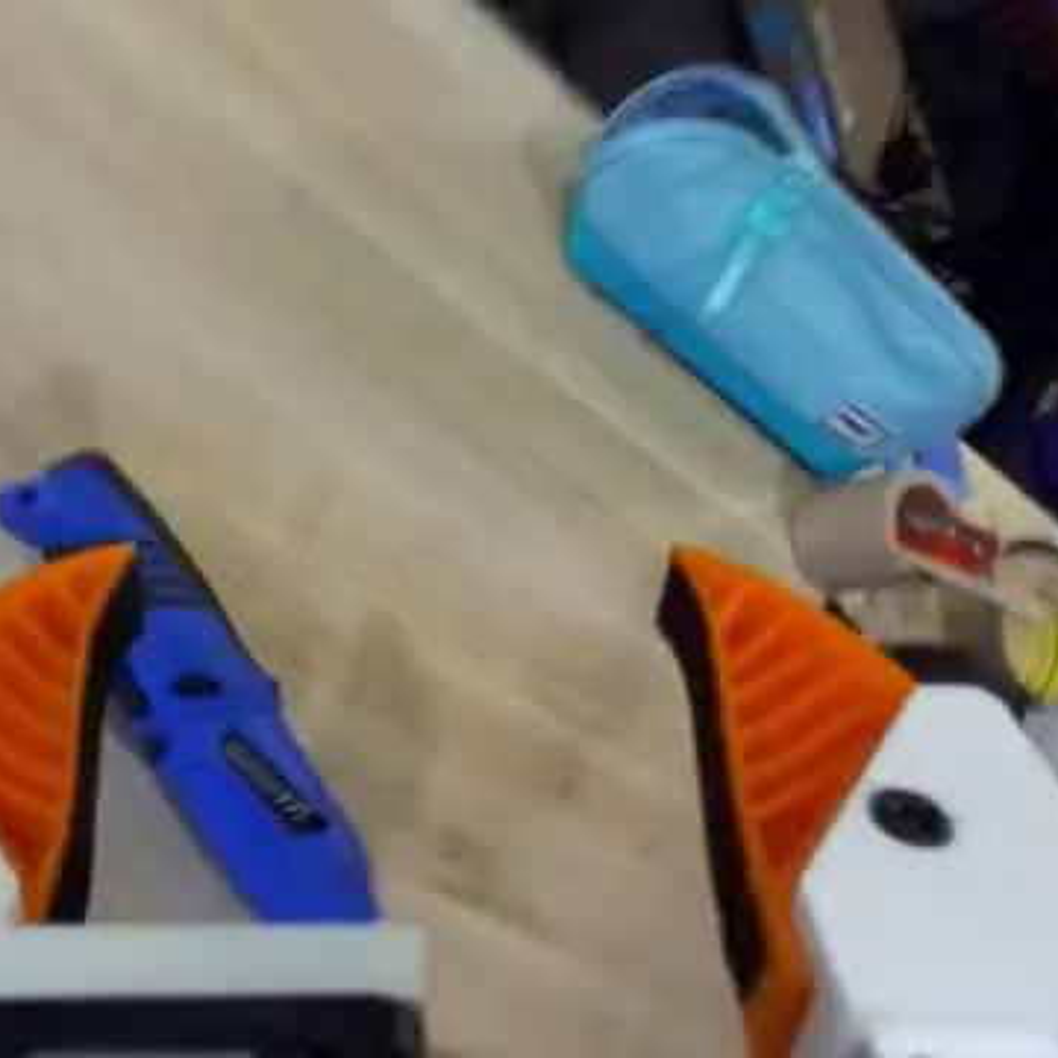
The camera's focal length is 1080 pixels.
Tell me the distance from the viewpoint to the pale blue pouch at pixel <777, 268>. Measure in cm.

Somewhere near 47.8 centimetres.

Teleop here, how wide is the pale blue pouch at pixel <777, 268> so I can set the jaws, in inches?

Around 4.2 inches, I'd say.

